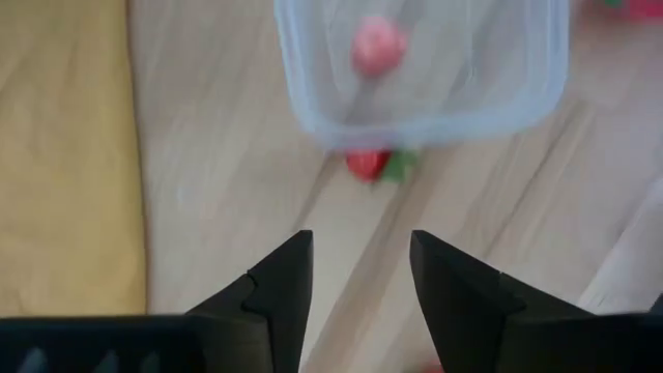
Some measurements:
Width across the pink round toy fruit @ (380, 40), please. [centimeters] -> around 3.0 cm
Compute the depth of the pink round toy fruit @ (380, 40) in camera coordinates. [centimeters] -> around 19.2 cm
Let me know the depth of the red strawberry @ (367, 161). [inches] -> around 7.7 in
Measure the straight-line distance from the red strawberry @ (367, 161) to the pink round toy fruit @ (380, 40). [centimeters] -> around 6.9 cm
